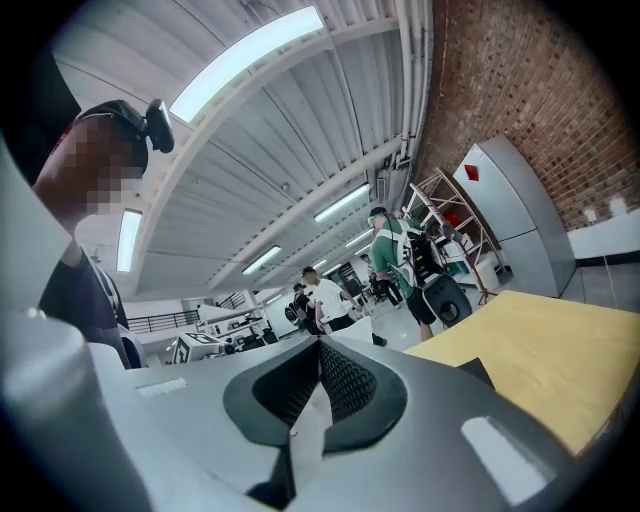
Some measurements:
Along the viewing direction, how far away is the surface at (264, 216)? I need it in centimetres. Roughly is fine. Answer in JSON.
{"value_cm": 251}
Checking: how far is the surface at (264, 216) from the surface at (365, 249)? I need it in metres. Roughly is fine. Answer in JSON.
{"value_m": 3.55}
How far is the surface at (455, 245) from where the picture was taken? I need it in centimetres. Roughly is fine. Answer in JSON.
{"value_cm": 190}
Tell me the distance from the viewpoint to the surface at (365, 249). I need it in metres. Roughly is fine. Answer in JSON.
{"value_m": 5.00}
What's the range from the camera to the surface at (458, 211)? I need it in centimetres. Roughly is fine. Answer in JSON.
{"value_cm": 199}
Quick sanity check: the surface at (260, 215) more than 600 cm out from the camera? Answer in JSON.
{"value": false}
